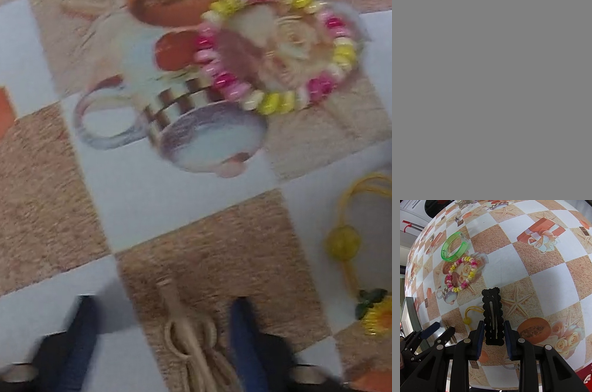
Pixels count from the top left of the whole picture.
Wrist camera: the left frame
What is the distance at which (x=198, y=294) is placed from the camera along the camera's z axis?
0.126 metres

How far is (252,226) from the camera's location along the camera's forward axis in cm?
13.2

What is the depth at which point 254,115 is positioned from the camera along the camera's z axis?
13.9 centimetres

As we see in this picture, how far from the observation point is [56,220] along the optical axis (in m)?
0.125

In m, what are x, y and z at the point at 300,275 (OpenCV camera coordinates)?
(0.040, 0.030, 0.131)

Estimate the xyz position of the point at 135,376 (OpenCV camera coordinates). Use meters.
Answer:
(-0.021, 0.065, 0.118)

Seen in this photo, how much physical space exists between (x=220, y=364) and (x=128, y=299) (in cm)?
4.1

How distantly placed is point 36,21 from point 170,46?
0.207ft

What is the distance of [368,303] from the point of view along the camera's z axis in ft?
0.412

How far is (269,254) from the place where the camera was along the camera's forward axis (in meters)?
0.131

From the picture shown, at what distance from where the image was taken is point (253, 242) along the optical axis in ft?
0.430

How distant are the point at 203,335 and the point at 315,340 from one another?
0.146 feet

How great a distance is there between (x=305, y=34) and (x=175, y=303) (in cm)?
12.9

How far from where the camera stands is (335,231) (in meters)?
0.131
